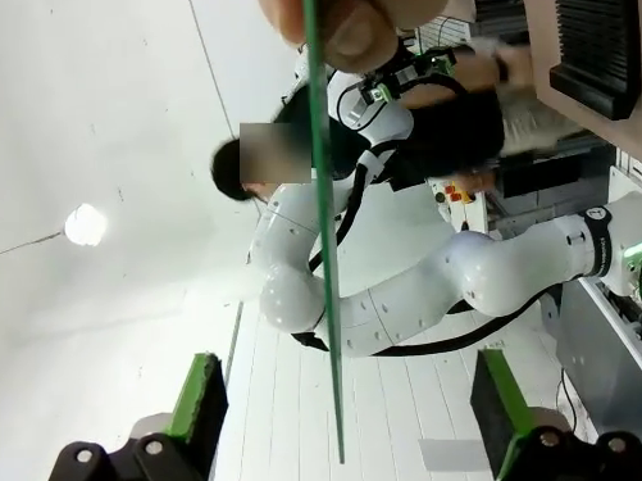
Camera-to-point column 238, row 94 range? 4.57 metres
Camera-to-point column 245, row 246 range? 4.94 metres
Camera-to-point column 288, row 64 range? 4.44 metres
